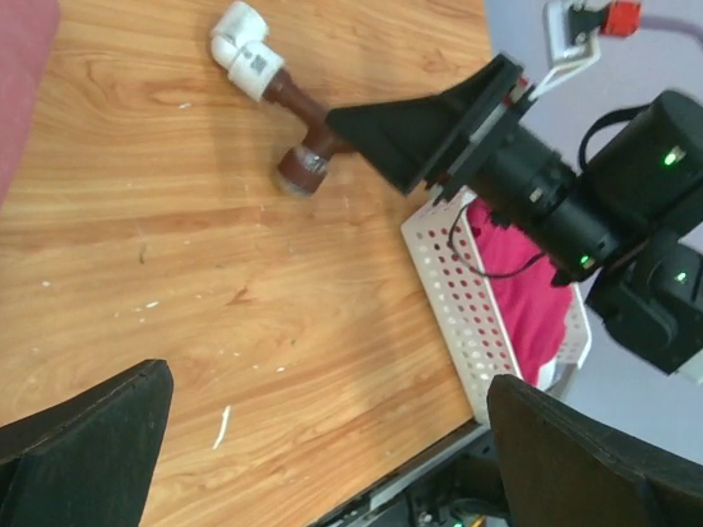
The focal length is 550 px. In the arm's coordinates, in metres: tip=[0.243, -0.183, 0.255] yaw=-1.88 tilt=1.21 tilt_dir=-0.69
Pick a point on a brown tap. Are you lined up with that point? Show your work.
Brown tap: pixel (303, 165)
Spot straight below the gripper: (37, 390)
Offset right in the picture ≈ 0.165 m
Offset up in the picture ≈ 0.183 m
Picture right, in the arm's axes = (cos(yaw), sin(yaw)) = (cos(-1.88), sin(-1.88)) = (-0.304, -0.953)
Picture up, in the arm's axes = (-sin(yaw), cos(yaw)) = (0.953, -0.304)
Move = offset right × picture right + offset up × picture up = 0.165 × (-0.304, -0.953) + 0.183 × (0.953, -0.304) = (0.124, -0.213) m
Target = tip + move = (0.243, -0.183) + (0.124, -0.213) = (0.367, -0.396) m
Length of the move = √(0.124² + (-0.213)²) = 0.246 m
Lined up (within 0.02 m)? 0.246 ≥ 0.02, so no
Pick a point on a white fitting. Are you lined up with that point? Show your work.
White fitting: pixel (243, 54)
Spot straight below the gripper: (37, 390)
Offset right in the picture ≈ 0.108 m
Offset up in the picture ≈ 0.257 m
Picture right, in the arm's axes = (cos(yaw), sin(yaw)) = (cos(-1.88), sin(-1.88)) = (-0.304, -0.953)
Picture up, in the arm's axes = (-sin(yaw), cos(yaw)) = (0.953, -0.304)
Move = offset right × picture right + offset up × picture up = 0.108 × (-0.304, -0.953) + 0.257 × (0.953, -0.304) = (0.212, -0.181) m
Target = tip + move = (0.243, -0.183) + (0.212, -0.181) = (0.455, -0.364) m
Length of the move = √(0.212² + (-0.181)²) = 0.279 m
Lined up (within 0.02 m)? 0.279 ≥ 0.02, so no
